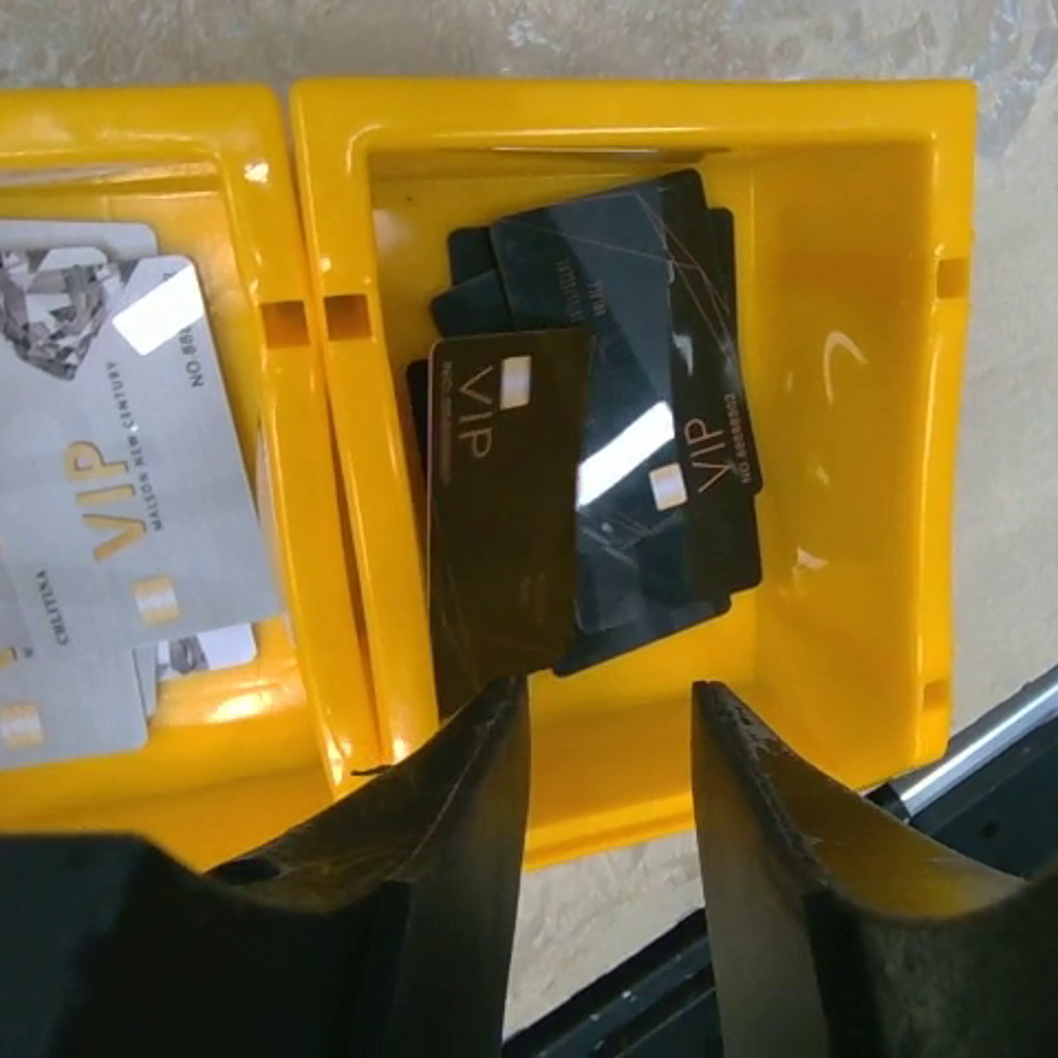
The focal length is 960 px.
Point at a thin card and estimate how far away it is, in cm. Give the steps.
Pixel: (78, 351)
Edge pixels: (54, 278), (147, 643)
Apparent span = √((147 - 54)² + (643 - 278)²) = 377 px
Actual span ≈ 8.4 cm
Depth = focal length · actual span / apparent span = 960 · 8.4 / 377 = 21.4 cm
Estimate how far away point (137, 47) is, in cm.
19.7
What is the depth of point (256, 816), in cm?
23.6
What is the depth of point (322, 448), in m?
0.157
